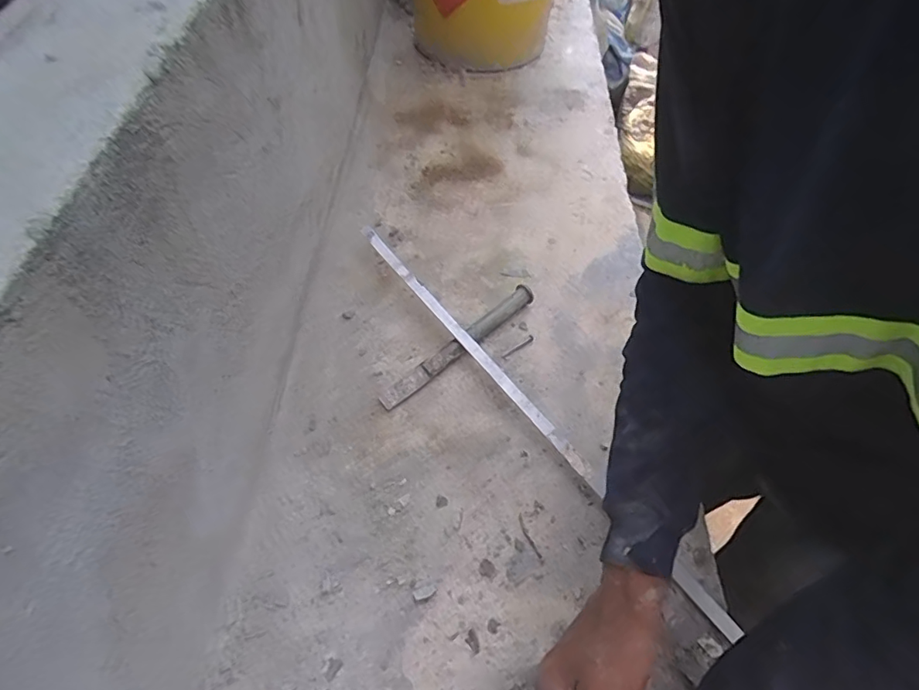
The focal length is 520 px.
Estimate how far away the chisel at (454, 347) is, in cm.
64.2
